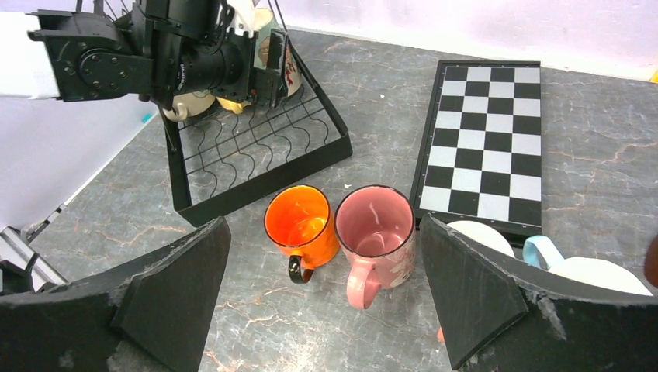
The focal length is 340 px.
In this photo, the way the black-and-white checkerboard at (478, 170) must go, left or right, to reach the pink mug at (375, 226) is left.
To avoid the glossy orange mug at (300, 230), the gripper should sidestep right.
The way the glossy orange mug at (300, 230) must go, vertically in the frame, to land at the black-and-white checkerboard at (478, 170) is up.
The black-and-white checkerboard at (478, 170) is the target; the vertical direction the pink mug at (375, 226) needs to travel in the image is up.
